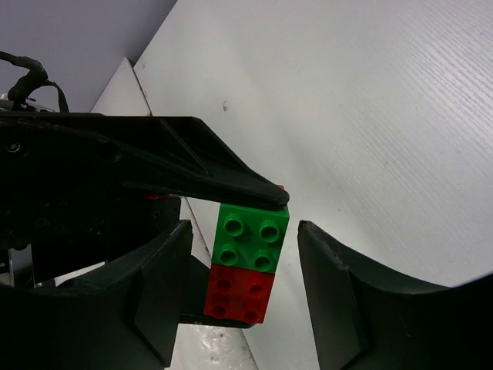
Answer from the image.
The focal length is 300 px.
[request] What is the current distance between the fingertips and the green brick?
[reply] 0.013 m
